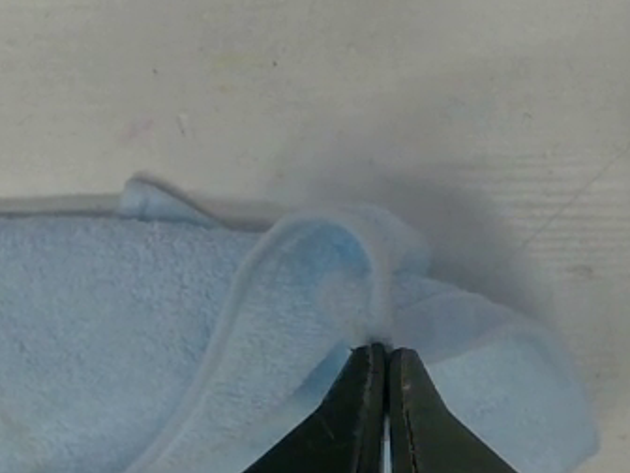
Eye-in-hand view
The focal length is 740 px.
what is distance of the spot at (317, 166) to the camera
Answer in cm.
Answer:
Close to 22.8 centimeters.
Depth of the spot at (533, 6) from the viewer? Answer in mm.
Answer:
Roughly 205 millimeters from the viewpoint.
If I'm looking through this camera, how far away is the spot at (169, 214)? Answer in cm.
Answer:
Depth: 23.8 centimeters.
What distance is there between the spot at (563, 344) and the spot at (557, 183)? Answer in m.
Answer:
About 0.057 meters apart.
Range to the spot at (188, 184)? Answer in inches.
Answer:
That's 9.2 inches.
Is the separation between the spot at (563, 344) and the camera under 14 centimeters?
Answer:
No.
